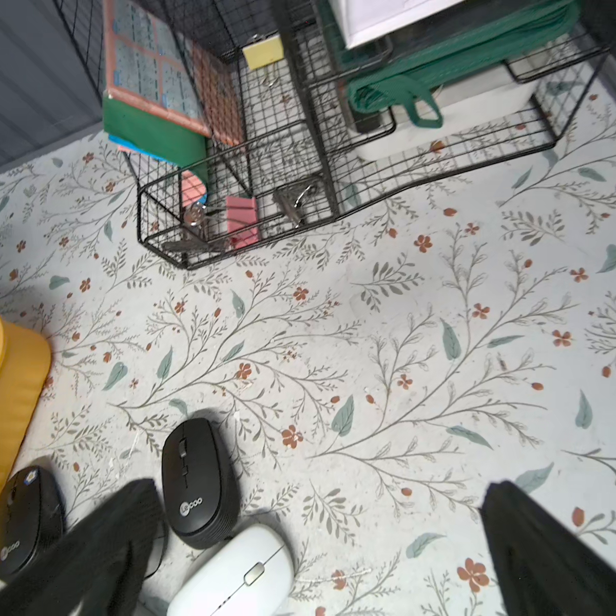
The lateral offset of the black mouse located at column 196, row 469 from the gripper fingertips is 0.11 meters to the left.
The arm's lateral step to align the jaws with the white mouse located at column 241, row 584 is 0.06 meters to the left.
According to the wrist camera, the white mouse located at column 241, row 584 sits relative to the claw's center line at 0.21 meters down.
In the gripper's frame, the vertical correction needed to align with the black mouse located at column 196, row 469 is 0.17 meters down.
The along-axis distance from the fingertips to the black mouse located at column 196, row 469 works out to 0.15 meters.
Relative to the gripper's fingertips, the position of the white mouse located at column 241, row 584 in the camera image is lower.
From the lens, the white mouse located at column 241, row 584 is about 0.26 meters away.
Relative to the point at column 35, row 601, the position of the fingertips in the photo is higher.
